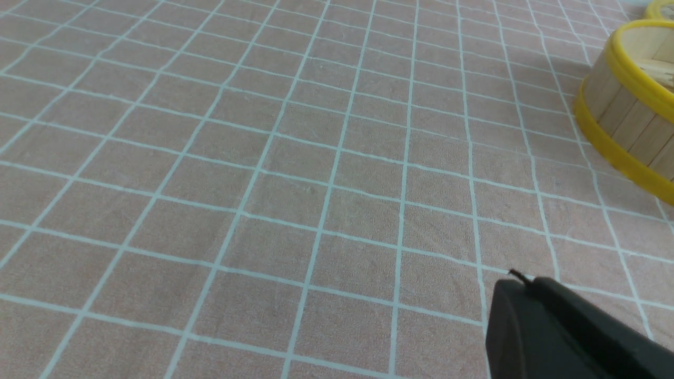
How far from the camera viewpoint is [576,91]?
0.47m

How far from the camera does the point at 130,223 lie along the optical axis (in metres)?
0.27

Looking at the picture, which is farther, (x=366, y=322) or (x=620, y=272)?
(x=620, y=272)

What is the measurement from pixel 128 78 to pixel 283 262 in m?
0.21

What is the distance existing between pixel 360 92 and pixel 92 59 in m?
0.22

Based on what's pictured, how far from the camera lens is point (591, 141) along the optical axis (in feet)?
1.31

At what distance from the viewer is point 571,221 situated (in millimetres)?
341

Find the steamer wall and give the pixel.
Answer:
(626,121)

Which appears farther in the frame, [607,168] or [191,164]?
[607,168]

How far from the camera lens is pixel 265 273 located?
258mm

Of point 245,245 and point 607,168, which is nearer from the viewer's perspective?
point 245,245

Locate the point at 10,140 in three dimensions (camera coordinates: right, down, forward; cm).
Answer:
(-20.3, -3.4, 29.4)

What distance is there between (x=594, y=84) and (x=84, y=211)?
1.314ft

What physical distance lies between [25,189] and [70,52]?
157mm

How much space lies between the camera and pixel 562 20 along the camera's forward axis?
597mm

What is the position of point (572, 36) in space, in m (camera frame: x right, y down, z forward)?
(0.274, -0.188, 0.565)

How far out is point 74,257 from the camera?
0.24 m

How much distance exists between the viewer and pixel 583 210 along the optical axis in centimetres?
35.1
